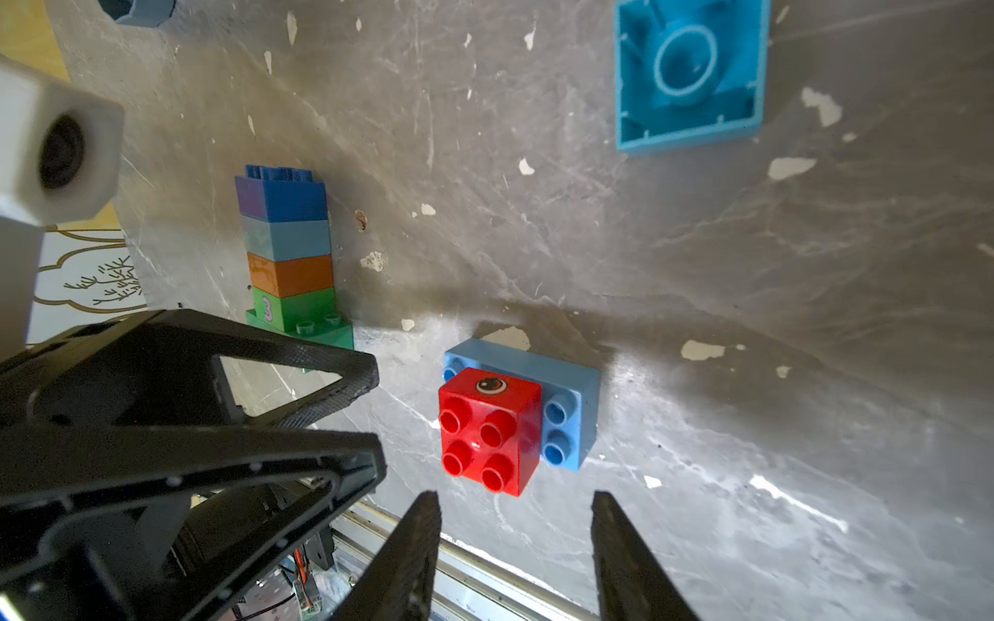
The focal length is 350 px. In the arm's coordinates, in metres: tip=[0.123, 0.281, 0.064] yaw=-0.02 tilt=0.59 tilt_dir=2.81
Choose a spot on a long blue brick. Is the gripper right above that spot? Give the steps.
Long blue brick: pixel (570, 408)
Spot straight below the gripper: (566, 437)
Offset right in the picture ≈ 0.001 m
Offset up in the picture ≈ 0.012 m
Picture right, in the arm's axes = (cos(yaw), sin(yaw)) = (cos(-0.02), sin(-0.02)) = (1.000, -0.020)
Picture up, in the arm's axes = (-sin(yaw), cos(yaw)) = (0.020, 1.000)
Move = offset right × picture right + offset up × picture up = 0.001 × (1.000, -0.020) + 0.012 × (0.020, 1.000) = (0.001, 0.012) m
Goal = tip + move = (0.123, 0.281) + (0.001, 0.012) = (0.124, 0.293) m
Length of the move = √(0.001² + 0.012²) = 0.012 m
Lined up (within 0.02 m)? 0.012 < 0.02, so yes
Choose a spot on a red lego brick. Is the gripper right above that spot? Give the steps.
Red lego brick: pixel (489, 430)
Spot straight below the gripper: (566, 437)
Offset right in the picture ≈ -0.019 m
Offset up in the picture ≈ 0.007 m
Picture right, in the arm's axes = (cos(yaw), sin(yaw)) = (cos(-0.02), sin(-0.02)) = (1.000, -0.020)
Picture up, in the arm's axes = (-sin(yaw), cos(yaw)) = (0.020, 1.000)
Move = offset right × picture right + offset up × picture up = -0.019 × (1.000, -0.020) + 0.007 × (0.020, 1.000) = (-0.019, 0.007) m
Goal = tip + move = (0.123, 0.281) + (-0.019, 0.007) = (0.104, 0.288) m
Length of the move = √((-0.019)² + 0.007²) = 0.02025 m
Lined up (within 0.02 m)? 0.02025 ≥ 0.02, so no
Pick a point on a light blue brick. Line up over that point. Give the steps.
Light blue brick: pixel (690, 75)
Spot straight below the gripper: (566, 437)
Offset right in the picture ≈ 0.025 m
Offset up in the picture ≈ 0.104 m
Picture right, in the arm's axes = (cos(yaw), sin(yaw)) = (cos(-0.02), sin(-0.02)) = (1.000, -0.020)
Picture up, in the arm's axes = (-sin(yaw), cos(yaw)) = (0.020, 1.000)
Move = offset right × picture right + offset up × picture up = 0.025 × (1.000, -0.020) + 0.104 × (0.020, 1.000) = (0.027, 0.103) m
Goal = tip + move = (0.123, 0.281) + (0.027, 0.103) = (0.150, 0.384) m
Length of the move = √(0.027² + 0.103²) = 0.106 m
Lined up to begin with (within 0.02 m)? 0.106 ≥ 0.02, so no
